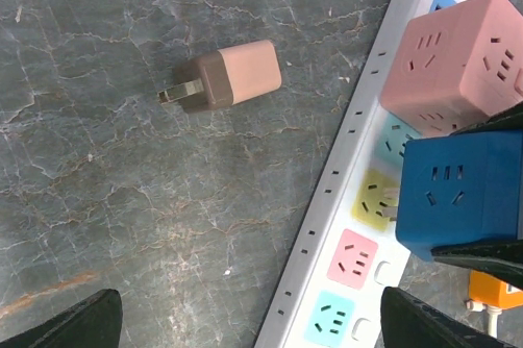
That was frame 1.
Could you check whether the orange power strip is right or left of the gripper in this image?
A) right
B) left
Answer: A
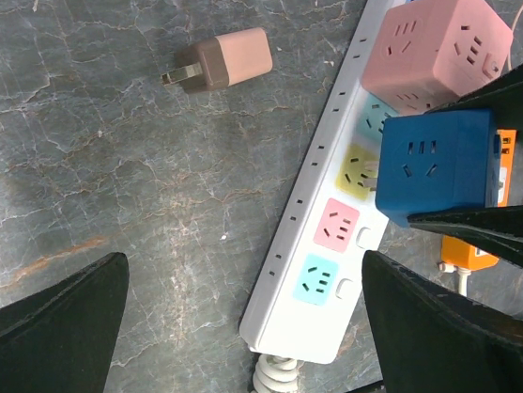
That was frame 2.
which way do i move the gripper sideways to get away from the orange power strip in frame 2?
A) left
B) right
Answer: A
